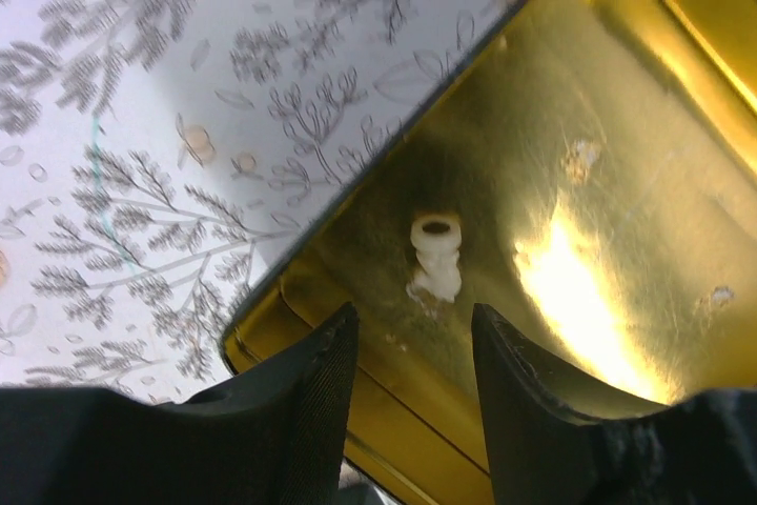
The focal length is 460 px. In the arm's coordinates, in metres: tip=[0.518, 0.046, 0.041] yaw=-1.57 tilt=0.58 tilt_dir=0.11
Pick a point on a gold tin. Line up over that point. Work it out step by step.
Gold tin: pixel (629, 155)
Where the gripper would land: (422, 283)
Error right in the picture ~ 0.073 m
Error up in the picture ~ 0.048 m
Picture right, in the arm's axes = (cos(yaw), sin(yaw)) = (cos(-1.57), sin(-1.57)) = (0.001, -1.000)
Picture up, in the arm's axes = (-sin(yaw), cos(yaw)) = (1.000, 0.001)
Move = error right * picture right + error up * picture up = 0.073 * (0.001, -1.000) + 0.048 * (1.000, 0.001) = (0.048, -0.073) m
New position = tip + move = (0.518, 0.046) + (0.048, -0.073) = (0.566, -0.027) m
Distance to move = sqrt(0.048**2 + (-0.073)**2) = 0.087 m
Lined up to begin with (within 0.02 m)? 0.087 >= 0.02, so no
